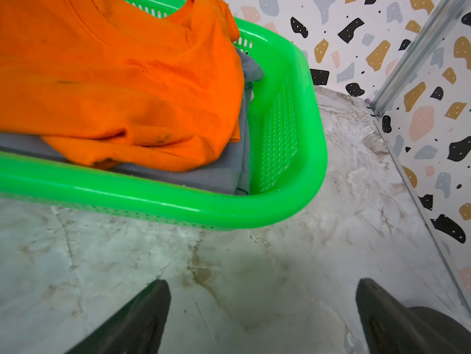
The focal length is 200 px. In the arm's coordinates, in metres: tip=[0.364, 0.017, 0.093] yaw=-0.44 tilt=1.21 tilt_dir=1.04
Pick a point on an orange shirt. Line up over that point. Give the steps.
Orange shirt: pixel (108, 77)
Spot straight below the gripper: (241, 318)
Offset right in the picture ≈ -0.136 m
Offset up in the picture ≈ 0.139 m
Picture right, in the arm's axes = (cos(yaw), sin(yaw)) = (cos(-0.44), sin(-0.44)) = (0.905, -0.426)
Picture up, in the arm's axes = (-sin(yaw), cos(yaw)) = (0.426, 0.905)
Move = offset right × picture right + offset up × picture up = -0.136 × (0.905, -0.426) + 0.139 × (0.426, 0.905) = (-0.064, 0.184) m
New position = tip + move = (0.364, 0.017) + (-0.064, 0.184) = (0.300, 0.201) m
Distance to move = √((-0.064)² + 0.184²) = 0.195 m
Lined up to begin with (within 0.02 m)? 0.195 ≥ 0.02, so no
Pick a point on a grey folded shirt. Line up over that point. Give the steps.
Grey folded shirt: pixel (205, 180)
Spot straight below the gripper: (241, 318)
Offset right in the picture ≈ -0.041 m
Offset up in the picture ≈ 0.063 m
Picture right, in the arm's axes = (cos(yaw), sin(yaw)) = (cos(-0.44), sin(-0.44)) = (0.905, -0.426)
Picture up, in the arm's axes = (-sin(yaw), cos(yaw)) = (0.426, 0.905)
Move = offset right × picture right + offset up × picture up = -0.041 × (0.905, -0.426) + 0.063 × (0.426, 0.905) = (-0.010, 0.074) m
New position = tip + move = (0.364, 0.017) + (-0.010, 0.074) = (0.354, 0.091) m
Distance to move = √((-0.010)² + 0.074²) = 0.075 m
Lined up to begin with (within 0.02 m)? 0.075 ≥ 0.02, so no
